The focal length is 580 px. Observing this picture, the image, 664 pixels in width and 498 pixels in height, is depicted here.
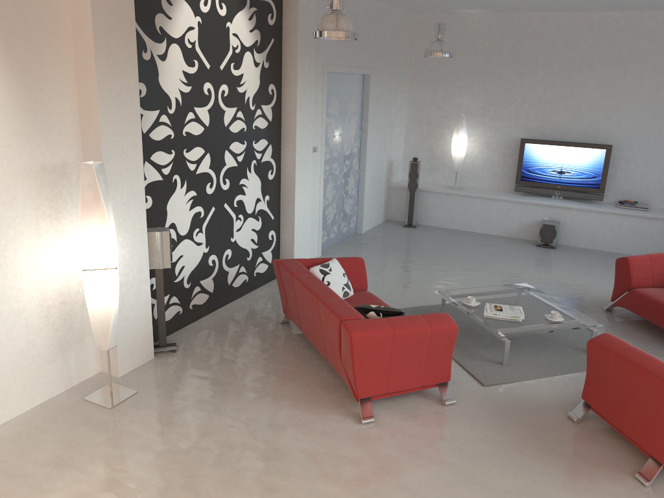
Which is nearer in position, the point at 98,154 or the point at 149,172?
the point at 98,154

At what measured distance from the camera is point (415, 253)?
833cm

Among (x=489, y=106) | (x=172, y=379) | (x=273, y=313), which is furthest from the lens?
(x=489, y=106)

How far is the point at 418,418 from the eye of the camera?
4.25m

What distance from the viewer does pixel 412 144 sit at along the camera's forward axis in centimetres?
1043

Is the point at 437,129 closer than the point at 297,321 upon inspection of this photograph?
No

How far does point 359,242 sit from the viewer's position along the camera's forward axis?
8.79 m

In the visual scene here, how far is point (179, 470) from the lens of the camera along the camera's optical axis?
359 cm

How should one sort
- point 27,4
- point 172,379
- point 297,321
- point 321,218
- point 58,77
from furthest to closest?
point 321,218, point 297,321, point 172,379, point 58,77, point 27,4

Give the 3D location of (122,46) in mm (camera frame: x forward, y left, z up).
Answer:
(4164, 1514, 1468)

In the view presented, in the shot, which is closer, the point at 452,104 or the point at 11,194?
the point at 11,194

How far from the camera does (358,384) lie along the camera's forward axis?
13.7 ft

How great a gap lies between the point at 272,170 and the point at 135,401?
318 cm

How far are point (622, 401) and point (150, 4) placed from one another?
460 cm

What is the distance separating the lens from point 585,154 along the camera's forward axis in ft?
29.4

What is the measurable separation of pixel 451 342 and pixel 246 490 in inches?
73.1

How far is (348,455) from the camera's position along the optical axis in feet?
12.5

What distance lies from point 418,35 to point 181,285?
21.9 feet

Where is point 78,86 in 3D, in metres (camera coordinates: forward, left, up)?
(4.09, 1.80, 1.16)

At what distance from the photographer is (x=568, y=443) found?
158 inches

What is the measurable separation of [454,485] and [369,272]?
4061 mm

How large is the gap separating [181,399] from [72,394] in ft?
2.72

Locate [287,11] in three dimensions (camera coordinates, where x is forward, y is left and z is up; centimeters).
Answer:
(626, 48, 258)
